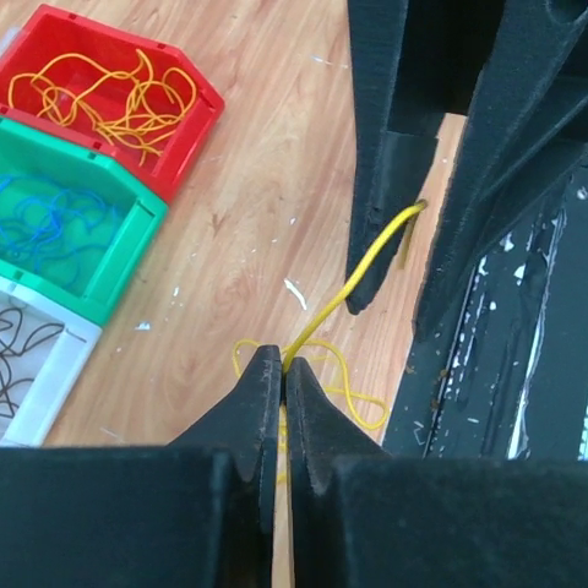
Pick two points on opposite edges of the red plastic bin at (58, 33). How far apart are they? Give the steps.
Physical size: about 18.5 cm
Edges: (11, 44), (203, 141)
Size in pixels = sqrt((203 - 11)^2 + (141 - 44)^2) = 215 px
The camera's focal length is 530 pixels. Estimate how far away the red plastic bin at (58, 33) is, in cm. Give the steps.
Distance = focal length * physical size / size in pixels = 530 * 18.5 / 215 = 45.6 cm
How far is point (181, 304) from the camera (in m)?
0.470
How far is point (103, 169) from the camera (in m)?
0.424
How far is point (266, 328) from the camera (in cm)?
46.4
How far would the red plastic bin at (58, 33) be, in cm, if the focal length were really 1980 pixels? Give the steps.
Distance = focal length * physical size / size in pixels = 1980 * 18.5 / 215 = 170.4 cm
